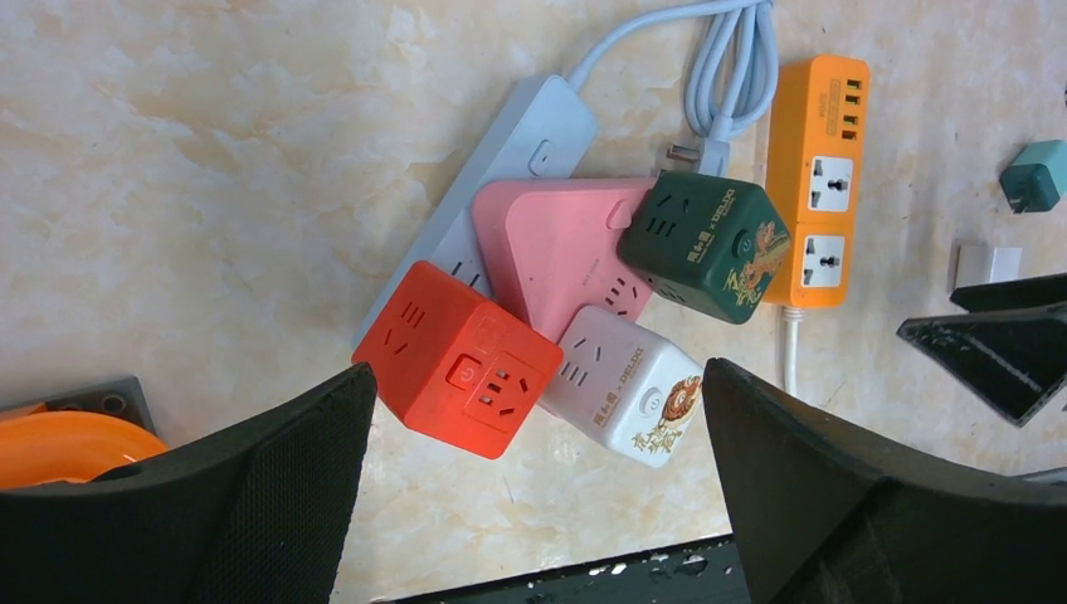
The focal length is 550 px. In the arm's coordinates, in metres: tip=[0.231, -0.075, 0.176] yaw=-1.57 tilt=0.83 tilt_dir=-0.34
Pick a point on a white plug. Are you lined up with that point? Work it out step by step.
White plug: at (624, 386)
Going straight down, the gripper lands at: (480, 333)
Offset right in the image ≈ 0.066 m
Offset up in the image ≈ -0.027 m
Image right, in the arm's axes = (cos(yaw), sin(yaw)) = (cos(-1.57), sin(-1.57)) = (0.001, -1.000)
Image up, in the arm's axes = (-sin(yaw), cos(yaw)) = (1.000, 0.001)
Move = offset right × image right + offset up × image up = 0.066 × (0.001, -1.000) + (-0.027) × (1.000, 0.001) = (-0.027, -0.066) m
Goal = tip + move = (0.231, -0.075) + (-0.027, -0.066) = (0.204, -0.141) m
Length of the move = √((-0.027)² + (-0.066)²) = 0.071 m
Lined up (within 0.02 m)? 0.071 ≥ 0.02, so no
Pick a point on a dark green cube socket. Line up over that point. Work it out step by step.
Dark green cube socket: at (705, 238)
Going straight down, the gripper lands at: (480, 333)
Offset right in the image ≈ 0.106 m
Offset up in the image ≈ 0.039 m
Image right, in the arm's axes = (cos(yaw), sin(yaw)) = (cos(-1.57), sin(-1.57)) = (0.001, -1.000)
Image up, in the arm's axes = (-sin(yaw), cos(yaw)) = (1.000, 0.001)
Move = offset right × image right + offset up × image up = 0.106 × (0.001, -1.000) + 0.039 × (1.000, 0.001) = (0.039, -0.106) m
Goal = tip + move = (0.231, -0.075) + (0.039, -0.106) = (0.270, -0.181) m
Length of the move = √(0.039² + (-0.106)²) = 0.113 m
Lined up to begin with (within 0.02 m)? 0.113 ≥ 0.02, so no
